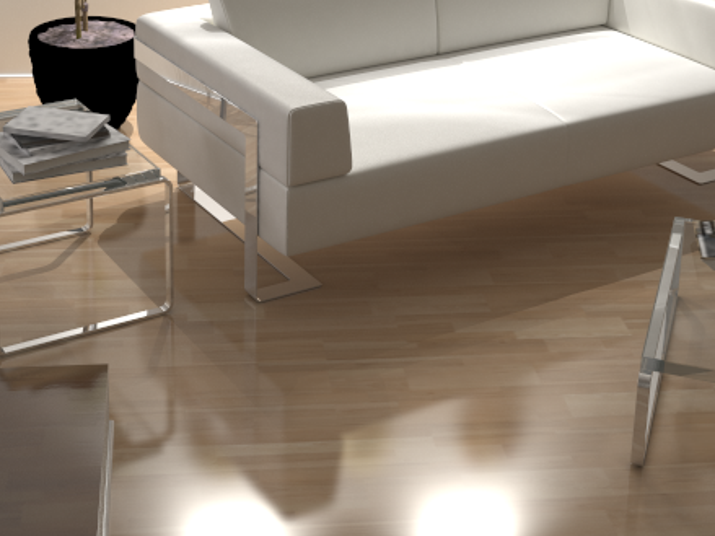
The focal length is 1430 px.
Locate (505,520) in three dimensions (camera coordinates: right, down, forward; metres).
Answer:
(0.29, 0.49, 3.00)

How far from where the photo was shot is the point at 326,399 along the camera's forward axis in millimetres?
3362

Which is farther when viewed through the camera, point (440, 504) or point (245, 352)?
point (245, 352)

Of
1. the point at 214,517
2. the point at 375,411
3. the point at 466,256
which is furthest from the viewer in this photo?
the point at 466,256

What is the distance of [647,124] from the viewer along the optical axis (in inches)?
160

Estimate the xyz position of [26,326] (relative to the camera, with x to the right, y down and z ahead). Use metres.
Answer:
(-0.82, 0.14, 3.60)

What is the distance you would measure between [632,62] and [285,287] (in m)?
1.32

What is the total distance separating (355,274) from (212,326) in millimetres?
466

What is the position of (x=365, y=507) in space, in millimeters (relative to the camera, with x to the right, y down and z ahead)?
(15, 468, 3019)

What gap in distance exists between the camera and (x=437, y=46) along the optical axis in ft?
14.2

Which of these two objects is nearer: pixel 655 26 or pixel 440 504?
pixel 440 504

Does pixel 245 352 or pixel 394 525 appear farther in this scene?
pixel 245 352

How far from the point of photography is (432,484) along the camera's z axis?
309cm

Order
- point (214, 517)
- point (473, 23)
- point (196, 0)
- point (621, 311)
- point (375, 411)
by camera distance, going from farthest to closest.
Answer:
point (196, 0), point (473, 23), point (621, 311), point (375, 411), point (214, 517)

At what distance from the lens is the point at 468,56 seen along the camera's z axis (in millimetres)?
4338

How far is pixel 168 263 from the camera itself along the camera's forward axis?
11.9 feet

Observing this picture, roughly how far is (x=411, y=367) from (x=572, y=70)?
1.20 m

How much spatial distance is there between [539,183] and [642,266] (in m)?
0.37

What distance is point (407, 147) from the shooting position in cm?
370

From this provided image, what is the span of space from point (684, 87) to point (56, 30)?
2.05 m

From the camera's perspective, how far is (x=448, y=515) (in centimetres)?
301

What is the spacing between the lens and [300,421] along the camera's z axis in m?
3.28

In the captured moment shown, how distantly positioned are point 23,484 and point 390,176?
127 cm
